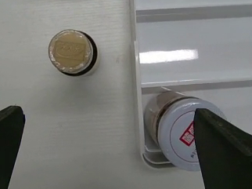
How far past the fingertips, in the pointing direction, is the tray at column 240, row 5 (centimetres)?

20.7 centimetres.

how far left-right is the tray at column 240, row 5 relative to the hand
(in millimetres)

145 millimetres right.

